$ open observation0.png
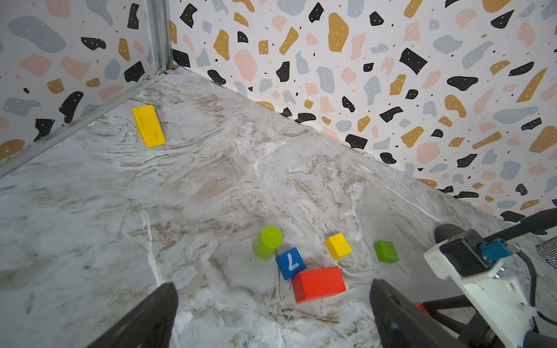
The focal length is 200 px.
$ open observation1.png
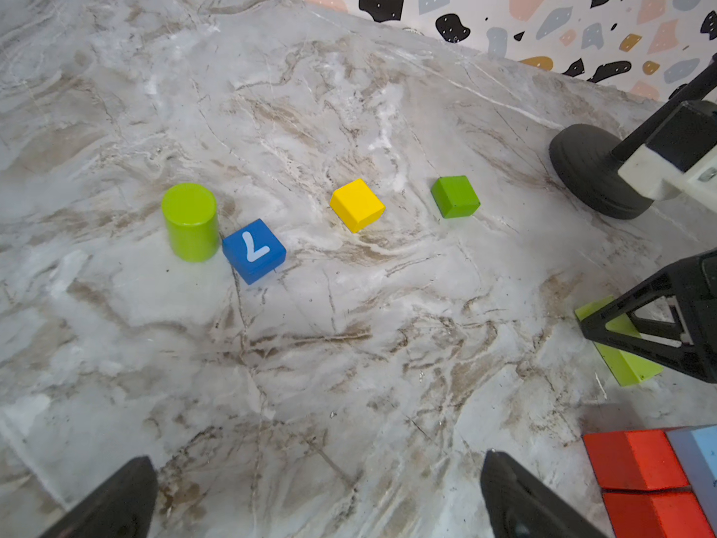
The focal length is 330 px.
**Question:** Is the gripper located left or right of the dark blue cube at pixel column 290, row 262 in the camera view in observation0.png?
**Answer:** Left.

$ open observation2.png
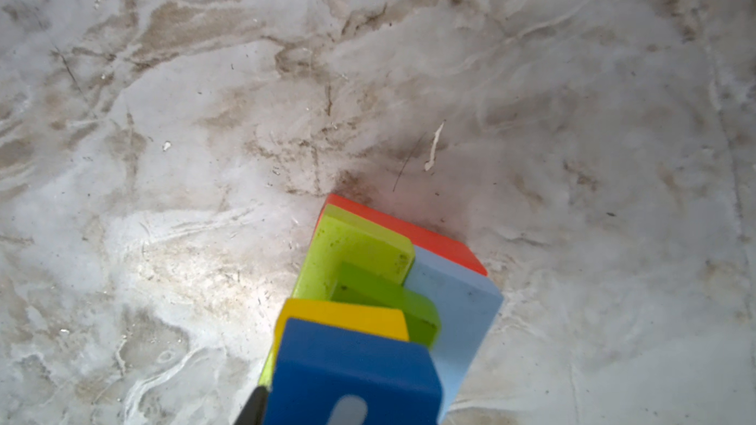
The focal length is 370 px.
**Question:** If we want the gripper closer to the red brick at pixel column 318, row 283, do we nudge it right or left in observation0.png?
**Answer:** Right.

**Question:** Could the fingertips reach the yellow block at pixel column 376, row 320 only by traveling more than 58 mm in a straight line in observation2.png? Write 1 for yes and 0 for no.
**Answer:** 0

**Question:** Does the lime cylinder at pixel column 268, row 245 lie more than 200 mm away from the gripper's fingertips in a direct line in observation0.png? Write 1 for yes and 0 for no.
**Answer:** 0

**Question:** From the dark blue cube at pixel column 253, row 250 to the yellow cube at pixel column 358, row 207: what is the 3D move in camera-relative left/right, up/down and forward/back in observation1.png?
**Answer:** 70 mm to the right, then 34 mm up, then 35 mm forward.

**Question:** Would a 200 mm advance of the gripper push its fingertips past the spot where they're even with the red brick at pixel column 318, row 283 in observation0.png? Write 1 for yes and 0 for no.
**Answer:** 1

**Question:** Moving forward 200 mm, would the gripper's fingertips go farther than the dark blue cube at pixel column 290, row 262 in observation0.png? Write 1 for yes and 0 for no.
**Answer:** 1

